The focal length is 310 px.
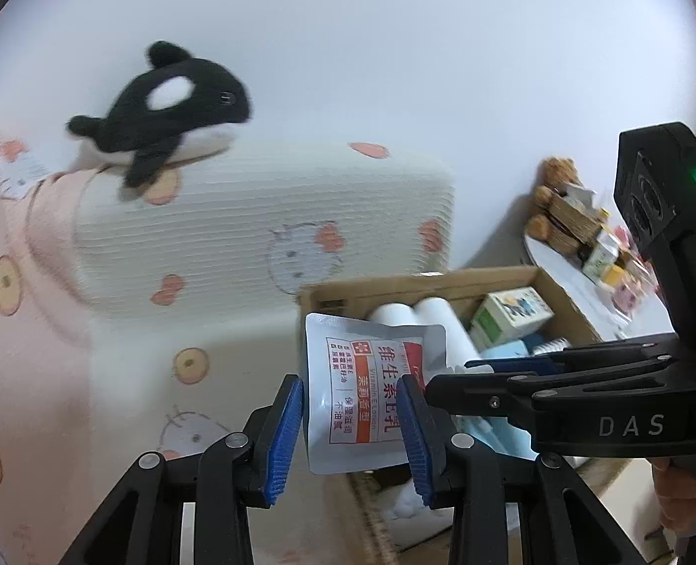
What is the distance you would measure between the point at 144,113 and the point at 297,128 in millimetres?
229

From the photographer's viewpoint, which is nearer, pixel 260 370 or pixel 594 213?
pixel 260 370

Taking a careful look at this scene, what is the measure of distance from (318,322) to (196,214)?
255 millimetres

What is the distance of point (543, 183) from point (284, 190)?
73.8cm

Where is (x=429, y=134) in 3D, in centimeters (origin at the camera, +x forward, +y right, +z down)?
(50.2, 14.5, -27.4)

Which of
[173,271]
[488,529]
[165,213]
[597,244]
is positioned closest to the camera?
[488,529]

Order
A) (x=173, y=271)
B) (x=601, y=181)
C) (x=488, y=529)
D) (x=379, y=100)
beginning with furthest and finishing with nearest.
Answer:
1. (x=601, y=181)
2. (x=379, y=100)
3. (x=173, y=271)
4. (x=488, y=529)

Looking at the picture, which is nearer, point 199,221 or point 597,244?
point 199,221

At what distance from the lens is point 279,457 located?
0.238ft

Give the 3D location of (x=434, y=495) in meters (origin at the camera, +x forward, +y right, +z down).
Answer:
(0.056, 0.020, 0.049)

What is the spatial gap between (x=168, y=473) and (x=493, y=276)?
334 mm

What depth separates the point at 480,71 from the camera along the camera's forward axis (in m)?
0.432

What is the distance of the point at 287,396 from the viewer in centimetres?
9.9

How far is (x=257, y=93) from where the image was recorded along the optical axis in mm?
349

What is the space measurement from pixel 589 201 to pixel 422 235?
57.5 cm

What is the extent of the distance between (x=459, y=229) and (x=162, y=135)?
25.71 inches

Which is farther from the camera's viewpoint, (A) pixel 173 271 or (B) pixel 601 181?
(B) pixel 601 181

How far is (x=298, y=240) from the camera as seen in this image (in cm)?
39.2

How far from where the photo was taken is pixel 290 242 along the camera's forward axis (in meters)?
0.388

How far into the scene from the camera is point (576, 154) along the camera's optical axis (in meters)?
0.664

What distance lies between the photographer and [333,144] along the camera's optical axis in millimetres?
388

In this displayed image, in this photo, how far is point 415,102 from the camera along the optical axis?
44.6 cm

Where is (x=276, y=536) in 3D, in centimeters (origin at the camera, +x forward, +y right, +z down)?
(23.7, -8.1, 26.9)
